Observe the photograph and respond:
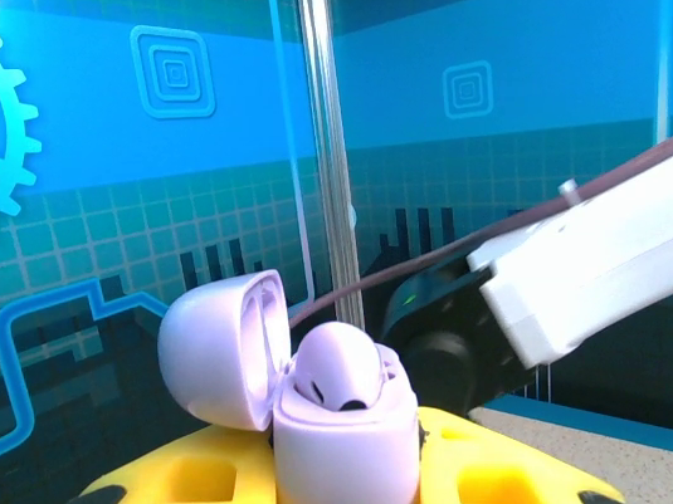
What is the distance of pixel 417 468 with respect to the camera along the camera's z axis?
2.71 inches

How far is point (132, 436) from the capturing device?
62.6 cm

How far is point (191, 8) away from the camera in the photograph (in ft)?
2.217

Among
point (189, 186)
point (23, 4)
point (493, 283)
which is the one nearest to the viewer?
point (493, 283)

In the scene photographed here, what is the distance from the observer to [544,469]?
6.9 centimetres

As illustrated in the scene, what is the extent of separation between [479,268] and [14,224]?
503 millimetres

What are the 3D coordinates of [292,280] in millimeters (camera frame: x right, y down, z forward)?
(-75, 50, 845)

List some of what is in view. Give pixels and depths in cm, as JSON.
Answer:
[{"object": "lavender charging case", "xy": [344, 471], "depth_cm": 6.3}, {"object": "case lid", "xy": [220, 348], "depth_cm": 6.6}]

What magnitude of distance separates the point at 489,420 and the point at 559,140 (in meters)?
0.408

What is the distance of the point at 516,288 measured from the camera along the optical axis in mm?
217

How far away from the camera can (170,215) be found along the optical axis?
662 millimetres

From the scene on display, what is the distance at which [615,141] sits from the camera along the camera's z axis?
0.613m

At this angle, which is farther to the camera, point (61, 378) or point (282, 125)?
point (282, 125)

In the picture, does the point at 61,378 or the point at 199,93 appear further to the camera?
the point at 199,93

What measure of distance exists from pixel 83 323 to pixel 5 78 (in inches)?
10.91

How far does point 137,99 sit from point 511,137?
50.6 centimetres

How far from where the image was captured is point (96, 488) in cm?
6.7

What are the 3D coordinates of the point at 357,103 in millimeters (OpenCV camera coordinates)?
(37, -253, 838)
